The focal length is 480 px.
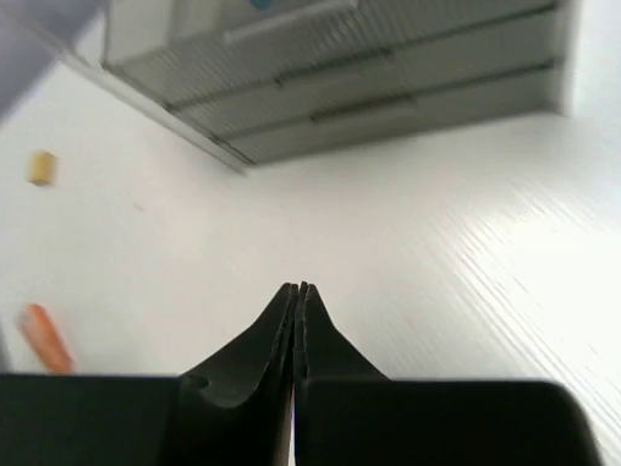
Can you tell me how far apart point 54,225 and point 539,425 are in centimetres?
55.4

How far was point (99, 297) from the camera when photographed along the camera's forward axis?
17.88 inches

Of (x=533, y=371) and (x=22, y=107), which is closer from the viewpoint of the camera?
(x=533, y=371)

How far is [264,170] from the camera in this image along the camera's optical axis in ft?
1.34

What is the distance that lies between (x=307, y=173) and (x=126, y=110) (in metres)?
0.23

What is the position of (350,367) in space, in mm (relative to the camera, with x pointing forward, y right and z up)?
(84, 7, -24)

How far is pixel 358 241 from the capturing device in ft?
1.17

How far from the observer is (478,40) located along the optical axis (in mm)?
254

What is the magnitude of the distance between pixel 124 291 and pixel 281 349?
387mm

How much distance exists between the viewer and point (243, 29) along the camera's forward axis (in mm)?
244

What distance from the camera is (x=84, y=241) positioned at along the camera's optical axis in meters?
0.48

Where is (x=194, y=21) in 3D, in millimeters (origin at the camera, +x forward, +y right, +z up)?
(326, -78, 143)

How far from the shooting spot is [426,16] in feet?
0.77

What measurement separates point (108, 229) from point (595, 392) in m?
0.43

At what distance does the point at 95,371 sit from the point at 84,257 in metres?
0.11

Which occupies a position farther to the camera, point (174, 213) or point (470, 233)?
point (174, 213)

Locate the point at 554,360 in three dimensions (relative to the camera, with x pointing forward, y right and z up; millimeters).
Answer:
(284, 148, -77)

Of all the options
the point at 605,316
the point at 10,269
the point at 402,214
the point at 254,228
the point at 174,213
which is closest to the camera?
the point at 605,316

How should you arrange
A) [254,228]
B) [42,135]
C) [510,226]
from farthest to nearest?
[42,135]
[254,228]
[510,226]

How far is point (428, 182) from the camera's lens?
34.5 cm

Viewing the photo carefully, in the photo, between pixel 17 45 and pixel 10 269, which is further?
pixel 17 45

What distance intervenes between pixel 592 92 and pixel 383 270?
0.18 metres

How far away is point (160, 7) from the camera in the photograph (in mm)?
311
